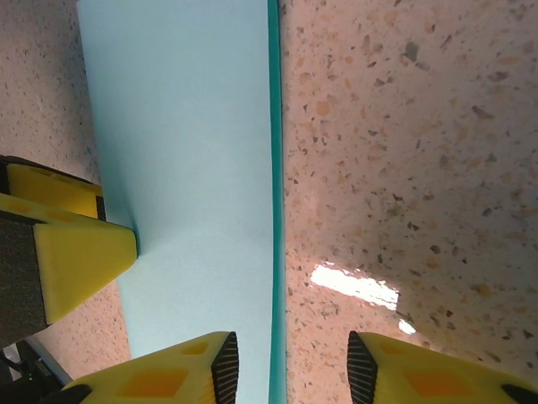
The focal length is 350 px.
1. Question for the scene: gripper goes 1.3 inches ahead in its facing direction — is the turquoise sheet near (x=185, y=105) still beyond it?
Yes.
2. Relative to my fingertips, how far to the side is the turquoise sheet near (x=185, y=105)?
Left by 1.6 inches.
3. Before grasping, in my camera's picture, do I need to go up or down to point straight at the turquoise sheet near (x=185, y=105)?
Up.
